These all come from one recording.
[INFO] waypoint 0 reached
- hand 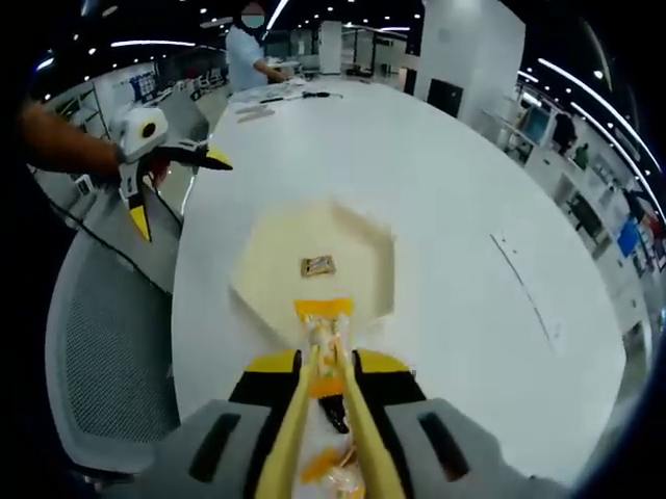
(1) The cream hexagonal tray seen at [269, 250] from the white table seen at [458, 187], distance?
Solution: 45.2 cm.
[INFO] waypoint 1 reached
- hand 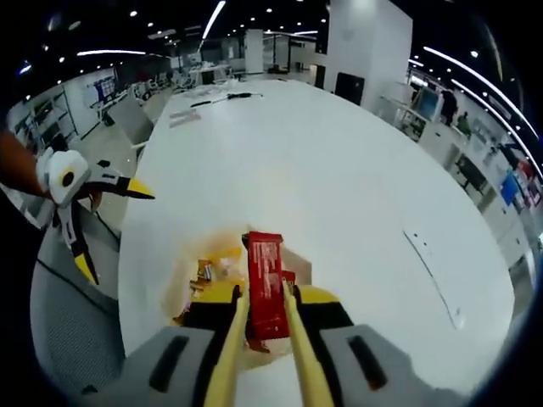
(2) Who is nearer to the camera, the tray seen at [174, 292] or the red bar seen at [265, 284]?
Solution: The red bar.
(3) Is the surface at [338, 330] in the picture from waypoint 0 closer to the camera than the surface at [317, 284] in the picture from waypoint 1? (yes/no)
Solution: Yes.
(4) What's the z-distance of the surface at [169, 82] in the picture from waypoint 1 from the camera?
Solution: 438.9 cm.
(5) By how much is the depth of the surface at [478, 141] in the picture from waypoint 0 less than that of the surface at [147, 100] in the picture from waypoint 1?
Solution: 362.4 cm.
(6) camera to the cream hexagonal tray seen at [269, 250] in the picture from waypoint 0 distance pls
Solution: 30.8 cm.
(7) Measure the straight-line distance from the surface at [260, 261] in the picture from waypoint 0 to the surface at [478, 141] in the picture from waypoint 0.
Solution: 99.3 cm.
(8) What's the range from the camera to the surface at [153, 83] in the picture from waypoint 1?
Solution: 415.1 cm.
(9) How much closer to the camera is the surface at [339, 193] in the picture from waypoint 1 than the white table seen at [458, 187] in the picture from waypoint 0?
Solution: 7.0 cm.
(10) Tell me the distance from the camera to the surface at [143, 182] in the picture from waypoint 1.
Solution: 39.8 cm.
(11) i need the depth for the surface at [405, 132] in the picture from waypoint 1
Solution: 210.4 cm.
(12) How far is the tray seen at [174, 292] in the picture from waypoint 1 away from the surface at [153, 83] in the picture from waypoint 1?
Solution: 717.0 cm.
